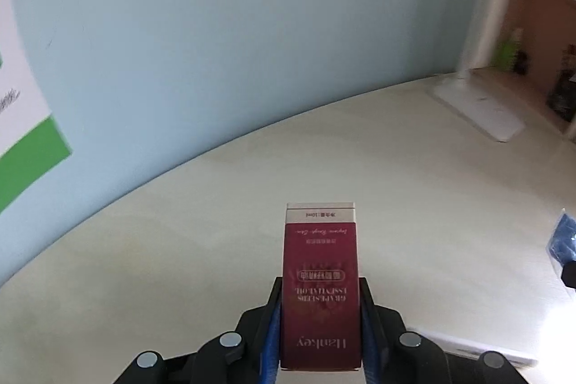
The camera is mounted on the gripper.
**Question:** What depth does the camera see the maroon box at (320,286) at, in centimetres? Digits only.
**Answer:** 9.8

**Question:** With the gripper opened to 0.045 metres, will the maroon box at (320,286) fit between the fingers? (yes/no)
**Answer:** yes

